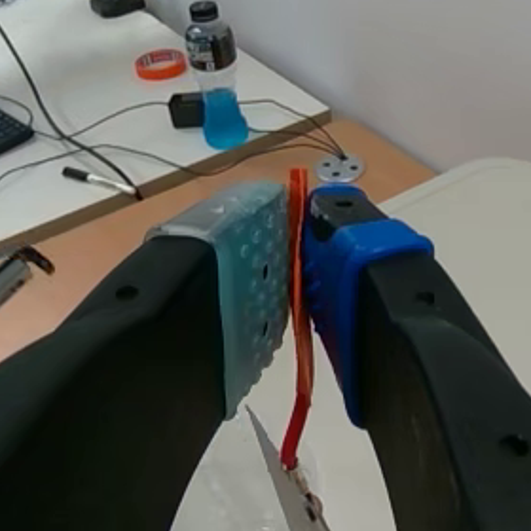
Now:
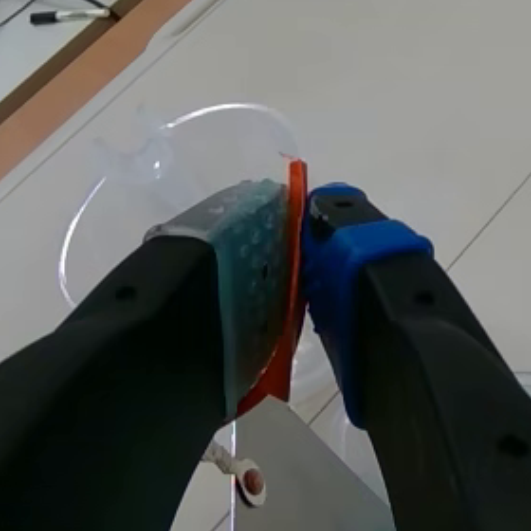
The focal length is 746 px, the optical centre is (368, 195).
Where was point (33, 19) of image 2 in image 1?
[65, 172]
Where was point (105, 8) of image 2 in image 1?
[132, 186]
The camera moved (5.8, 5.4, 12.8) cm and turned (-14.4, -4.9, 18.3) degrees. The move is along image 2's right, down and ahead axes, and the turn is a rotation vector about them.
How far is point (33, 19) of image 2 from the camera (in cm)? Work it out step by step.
In image 1: (65, 172)
Lens distortion: small
Without the rotation = (65, 172) rotated by (14.4, 4.9, -18.3) degrees = (108, 73)
Parallax in x = 108 - 33 = 75 px
Pixels from centre = 108 - 368 = -260 px
Depth = (focal length × move right - pixels from centre × move ahead) / parallax = (746 × 5.8 - (-260) × 12.8) / 75 = (4326.8 - (-3328)) / 75 = 7654.8 / 75 = 102.1 cm
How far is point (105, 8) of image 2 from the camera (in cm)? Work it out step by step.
In image 1: (132, 186)
Lens distortion: small
Without the rotation = (132, 186) rotated by (14.4, 4.9, -18.3) degrees = (175, 65)
Parallax in x = 175 - 105 = 70 px
Pixels from centre = 175 - 368 = -193 px
Depth = (focal length × move right - pixels from centre × move ahead) / parallax = (746 × 5.8 - (-193) × 12.8) / 70 = (4326.8 - (-2470.4)) / 70 = 6797.2 / 70 = 97.1 cm
